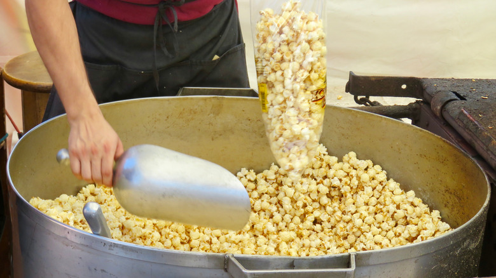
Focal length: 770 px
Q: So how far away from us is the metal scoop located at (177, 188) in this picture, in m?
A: ~1.3 m
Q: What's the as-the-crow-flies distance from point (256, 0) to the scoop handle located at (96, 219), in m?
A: ~0.6 m
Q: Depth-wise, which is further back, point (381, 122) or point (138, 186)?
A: Point (381, 122)
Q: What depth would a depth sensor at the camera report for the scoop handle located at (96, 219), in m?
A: ~1.2 m
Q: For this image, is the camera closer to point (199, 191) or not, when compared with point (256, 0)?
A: Yes
